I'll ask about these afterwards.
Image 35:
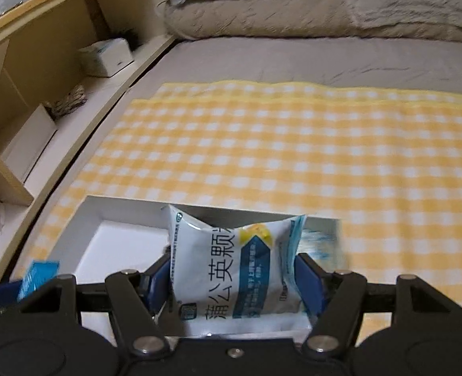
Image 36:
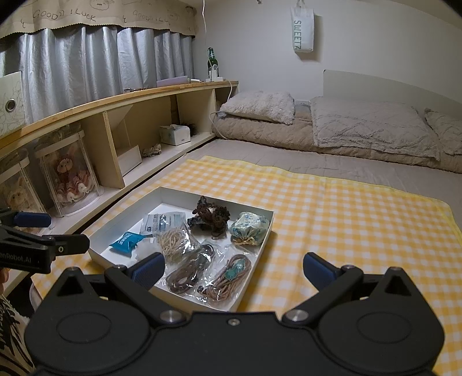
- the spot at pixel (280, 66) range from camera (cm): 113
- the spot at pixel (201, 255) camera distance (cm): 39
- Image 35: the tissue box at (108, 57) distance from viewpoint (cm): 67
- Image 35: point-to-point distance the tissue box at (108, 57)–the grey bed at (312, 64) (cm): 50
